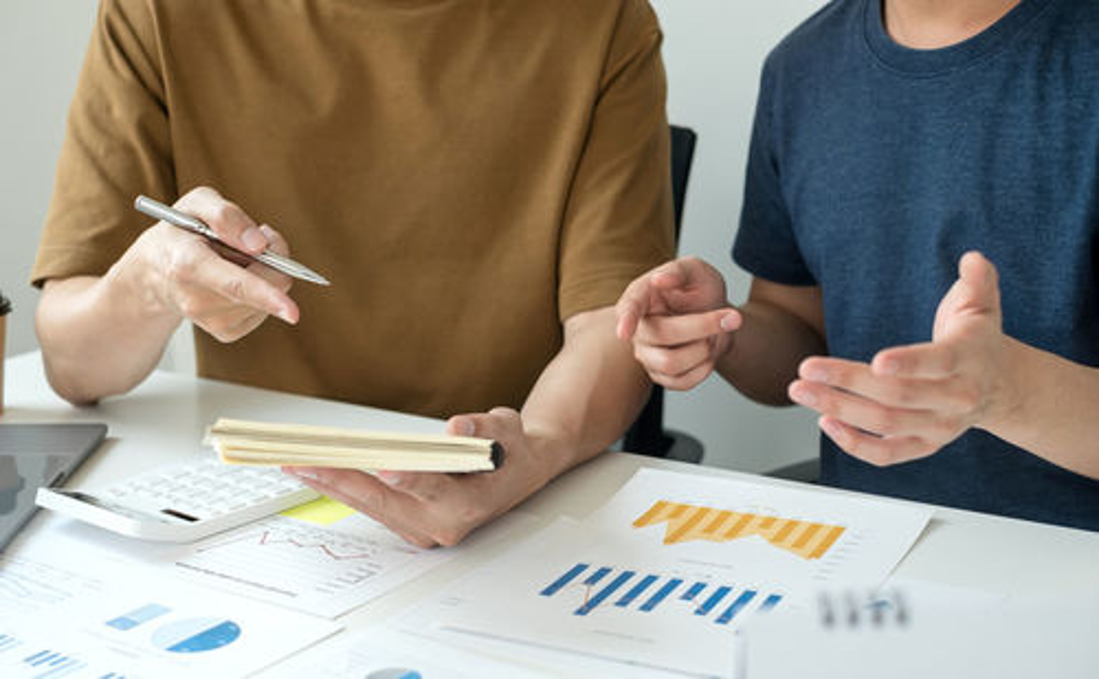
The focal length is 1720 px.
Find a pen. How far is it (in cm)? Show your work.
Pixel: (212, 234)
Opposite edges: (135, 201), (326, 284)
Size in pixels = √((326 − 135)² + (284 − 201)²) = 208 px
Physical size ≈ 14.5 cm
Depth = focal length × physical size ÷ size in pixels = 1720 × 14.5 ÷ 208 = 119.9 cm
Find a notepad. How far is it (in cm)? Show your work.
Pixel: (350, 449)
Opposite edges: (209, 440), (502, 458)
Size in pixels = √((502 − 209)² + (458 − 440)²) = 294 px
Physical size ≈ 17.1 cm
Depth = focal length × physical size ÷ size in pixels = 1720 × 17.1 ÷ 294 = 100.0 cm
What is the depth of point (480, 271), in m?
1.48
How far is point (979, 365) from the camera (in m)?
0.99
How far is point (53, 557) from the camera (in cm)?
109.0
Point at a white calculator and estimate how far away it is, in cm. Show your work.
Pixel: (181, 499)
Opposite edges: (40, 506), (315, 491)
Size in pixels = √((315 − 40)² + (506 − 491)²) = 275 px
Physical size ≈ 18.5 cm
Depth = focal length × physical size ÷ size in pixels = 1720 × 18.5 ÷ 275 = 115.7 cm
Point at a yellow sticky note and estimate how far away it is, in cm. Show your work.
Pixel: (319, 510)
Opposite edges: (282, 513), (352, 510)
Size in pixels = √((352 − 282)² + (513 − 510)²) = 70 px
Physical size ≈ 4.7 cm
Depth = focal length × physical size ÷ size in pixels = 1720 × 4.7 ÷ 70 = 115.5 cm
